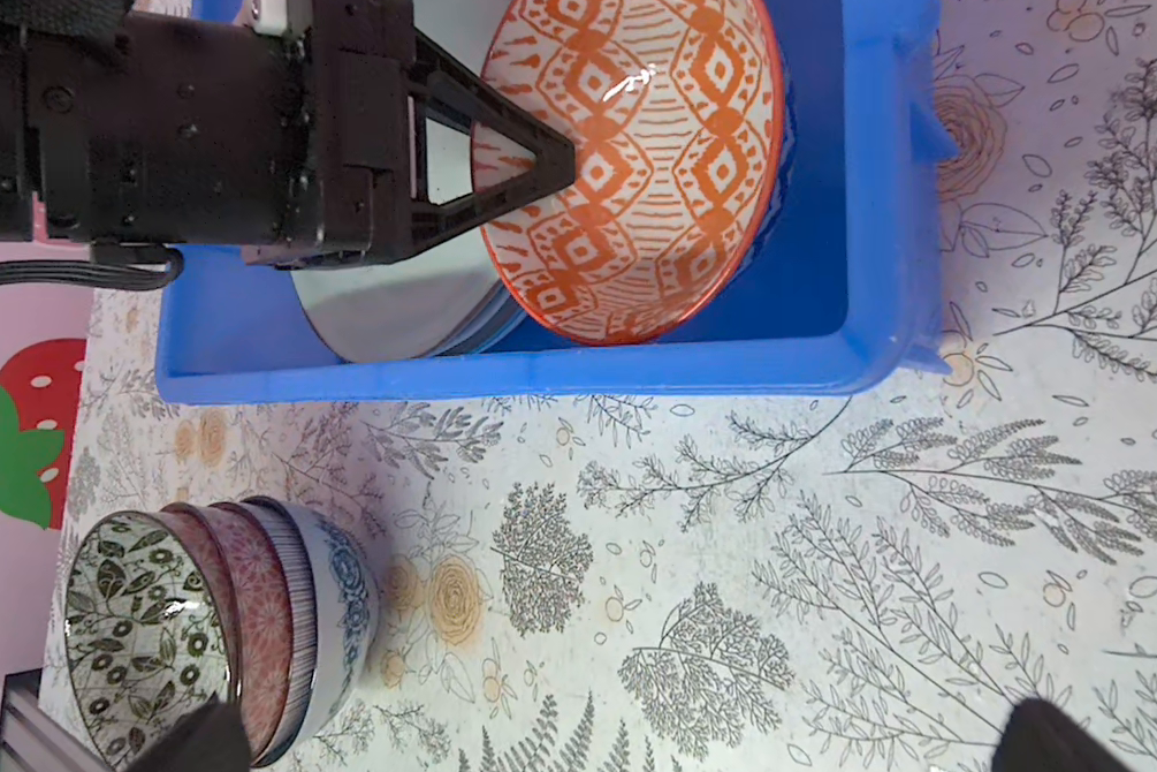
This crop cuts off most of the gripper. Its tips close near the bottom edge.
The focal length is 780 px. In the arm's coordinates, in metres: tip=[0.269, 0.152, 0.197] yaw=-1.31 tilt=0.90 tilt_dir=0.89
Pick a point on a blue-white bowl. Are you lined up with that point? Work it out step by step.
Blue-white bowl: pixel (337, 592)
Spot straight below the gripper: (972, 592)
Error right in the picture ≈ -0.269 m
Error up in the picture ≈ -0.013 m
Picture right, in the arm's axes = (cos(yaw), sin(yaw)) = (cos(-1.31), sin(-1.31)) = (0.258, -0.966)
Picture up, in the arm's axes = (-sin(yaw), cos(yaw)) = (0.966, 0.258)
Move = error right × picture right + error up × picture up = -0.269 × (0.258, -0.966) + (-0.013) × (0.966, 0.258) = (-0.082, 0.257) m
Goal = tip + move = (0.269, 0.152) + (-0.082, 0.257) = (0.187, 0.409) m
Length of the move = √((-0.082)² + 0.257²) = 0.270 m
Lined up (within 0.02 m)? 0.270 ≥ 0.02, so no
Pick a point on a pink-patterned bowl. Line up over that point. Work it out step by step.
Pink-patterned bowl: pixel (263, 592)
Spot straight below the gripper: (972, 592)
Error right in the picture ≈ -0.271 m
Error up in the picture ≈ -0.010 m
Picture right, in the arm's axes = (cos(yaw), sin(yaw)) = (cos(-1.31), sin(-1.31)) = (0.258, -0.966)
Picture up, in the arm's axes = (-sin(yaw), cos(yaw)) = (0.966, 0.258)
Move = error right × picture right + error up × picture up = -0.271 × (0.258, -0.966) + (-0.010) × (0.966, 0.258) = (-0.080, 0.259) m
Goal = tip + move = (0.269, 0.152) + (-0.080, 0.259) = (0.189, 0.411) m
Length of the move = √((-0.080)² + 0.259²) = 0.271 m
Lined up before the move (within 0.02 m)? 0.271 ≥ 0.02, so no
